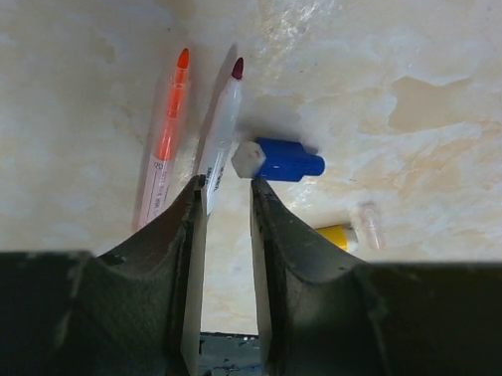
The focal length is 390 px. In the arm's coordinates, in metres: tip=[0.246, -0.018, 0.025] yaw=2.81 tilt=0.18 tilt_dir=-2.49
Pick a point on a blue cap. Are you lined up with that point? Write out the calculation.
Blue cap: pixel (289, 162)
Spot straight below the gripper: (227, 167)
Error right in the picture ≈ 0.023 m
Error up in the picture ≈ 0.006 m
Picture right, in the arm's axes = (cos(yaw), sin(yaw)) = (cos(2.81), sin(2.81)) = (-0.946, 0.326)
Picture up, in the arm's axes = (-sin(yaw), cos(yaw)) = (-0.326, -0.946)
Move = error right × picture right + error up × picture up = 0.023 × (-0.946, 0.326) + 0.006 × (-0.326, -0.946) = (-0.024, 0.002) m
Target = tip + move = (0.246, -0.018) + (-0.024, 0.002) = (0.222, -0.016) m
Distance to move = √((-0.024)² + 0.002²) = 0.024 m
Lined up (within 0.02 m)? 0.024 ≥ 0.02, so no
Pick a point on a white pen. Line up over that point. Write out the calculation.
White pen: pixel (219, 139)
Spot straight below the gripper: (227, 167)
Error right in the picture ≈ -0.003 m
Error up in the picture ≈ 0.016 m
Picture right, in the arm's axes = (cos(yaw), sin(yaw)) = (cos(2.81), sin(2.81)) = (-0.946, 0.326)
Picture up, in the arm's axes = (-sin(yaw), cos(yaw)) = (-0.326, -0.946)
Move = error right × picture right + error up × picture up = -0.003 × (-0.946, 0.326) + 0.016 × (-0.326, -0.946) = (-0.002, -0.016) m
Target = tip + move = (0.246, -0.018) + (-0.002, -0.016) = (0.244, -0.034) m
Distance to move = √((-0.002)² + (-0.016)²) = 0.016 m
Lined up before moving (within 0.02 m)? 0.016 < 0.02, so yes
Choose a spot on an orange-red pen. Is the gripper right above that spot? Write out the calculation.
Orange-red pen: pixel (168, 122)
Spot straight below the gripper: (227, 167)
Error right in the picture ≈ -0.021 m
Error up in the picture ≈ 0.024 m
Picture right, in the arm's axes = (cos(yaw), sin(yaw)) = (cos(2.81), sin(2.81)) = (-0.946, 0.326)
Picture up, in the arm's axes = (-sin(yaw), cos(yaw)) = (-0.326, -0.946)
Move = error right × picture right + error up × picture up = -0.021 × (-0.946, 0.326) + 0.024 × (-0.326, -0.946) = (0.012, -0.030) m
Target = tip + move = (0.246, -0.018) + (0.012, -0.030) = (0.258, -0.048) m
Distance to move = √(0.012² + (-0.030)²) = 0.032 m
Lined up (within 0.02 m)? 0.032 ≥ 0.02, so no
